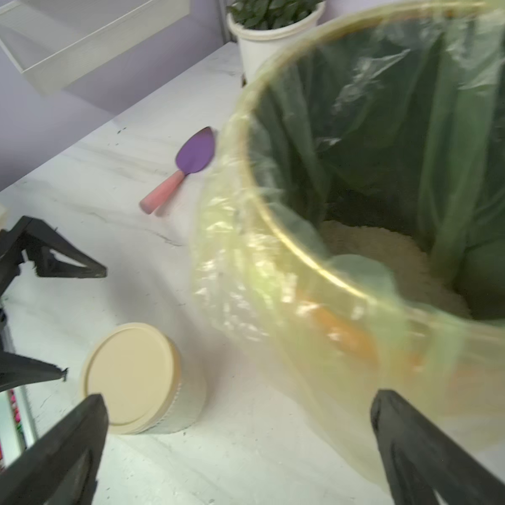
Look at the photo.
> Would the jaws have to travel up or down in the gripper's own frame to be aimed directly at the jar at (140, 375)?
down
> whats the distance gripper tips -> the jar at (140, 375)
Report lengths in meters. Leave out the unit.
0.17
